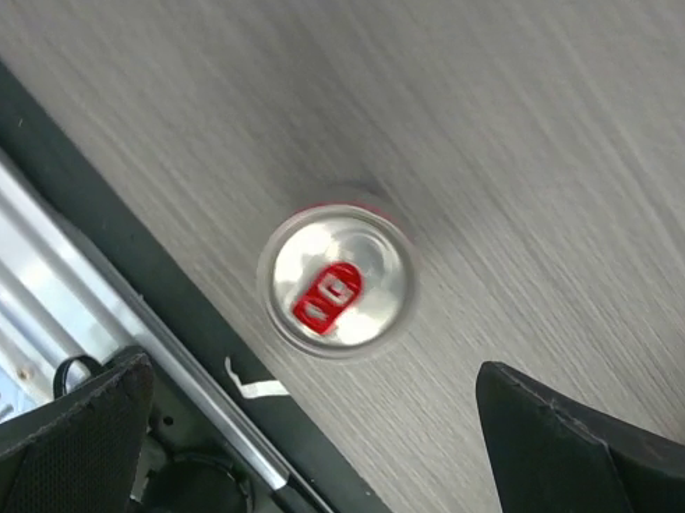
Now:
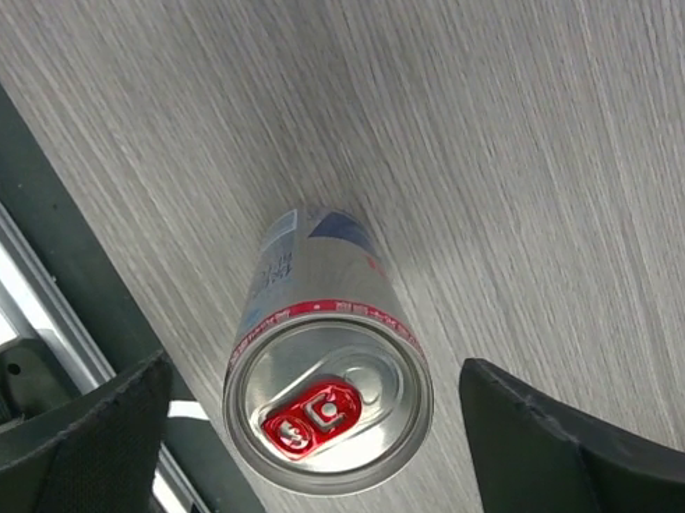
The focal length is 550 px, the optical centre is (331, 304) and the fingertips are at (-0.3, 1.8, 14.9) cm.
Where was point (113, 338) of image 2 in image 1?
[197, 336]
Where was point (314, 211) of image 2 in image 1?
[332, 186]
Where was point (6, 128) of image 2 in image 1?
[86, 183]
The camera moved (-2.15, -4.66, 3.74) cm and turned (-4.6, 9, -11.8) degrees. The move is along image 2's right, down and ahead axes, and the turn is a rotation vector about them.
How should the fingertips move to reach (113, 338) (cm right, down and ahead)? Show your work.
Same point in image 1: (197, 336)
Lens distortion: small
With the camera's turn undone = (197, 336) rotated by (4.6, -9, 11.8) degrees = (102, 254)
Shift in y = 254 - 338 = -84 px
Pixels from centre = 254 - 304 = -50 px
Depth = (focal length * move down - pixels from centre * move ahead) / shift = (550 * (-4.66) - (-50) * 3.74) / (-84) = (-2563 - (-187)) / (-84) = -2376 / (-84) = 28.3 cm
Right of the camera = (x - centre x) * depth / focal length = (113 - 331) * 28.3 / 550 = -11.2 cm
Down from the camera = (y - centre y) * depth / focal length = (338 - 304) * 28.3 / 550 = 1.7 cm
Offset = (right, down, depth) - fingertips = (-11.2, 1.7, 28.3) - (-0.3, 1.8, 14.9) = (-10.9, -0.1, 13.4) cm
Is that point where the fingertips would close? no
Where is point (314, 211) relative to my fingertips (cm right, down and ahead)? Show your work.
Same point in image 1: (332, 186)
Lens distortion: small
With the camera's turn undone = (332, 186) rotated by (4.6, -9, 11.8) degrees = (274, 132)
Shift in y = 132 - 211 = -79 px
Pixels from centre = 132 - 304 = -172 px
Depth = (focal length * move down - pixels from centre * move ahead) / shift = (550 * (-4.66) - (-172) * 3.74) / (-79) = (-2563 - (-643.28)) / (-79) = -1919.72 / (-79) = 24.3 cm
Right of the camera = (x - centre x) * depth / focal length = (314 - 331) * 24.3 / 550 = -0.8 cm
Down from the camera = (y - centre y) * depth / focal length = (211 - 304) * 24.3 / 550 = -4.1 cm
Offset = (right, down, depth) - fingertips = (-0.8, -4.1, 24.3) - (-0.3, 1.8, 14.9) = (-0.5, -5.9, 9.4) cm
Is that point where the fingertips would close? no
